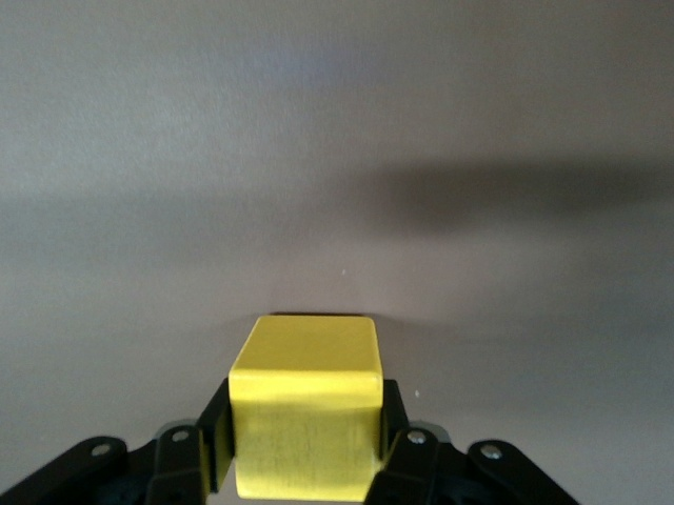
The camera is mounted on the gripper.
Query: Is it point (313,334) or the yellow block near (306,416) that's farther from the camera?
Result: Point (313,334)
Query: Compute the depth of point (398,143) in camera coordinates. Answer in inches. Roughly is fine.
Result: 6 in
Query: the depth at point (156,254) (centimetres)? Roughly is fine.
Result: 17 cm
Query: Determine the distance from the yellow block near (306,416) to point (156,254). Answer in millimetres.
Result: 96 mm
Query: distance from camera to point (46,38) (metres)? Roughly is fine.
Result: 0.16 m
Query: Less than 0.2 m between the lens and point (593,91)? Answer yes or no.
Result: Yes
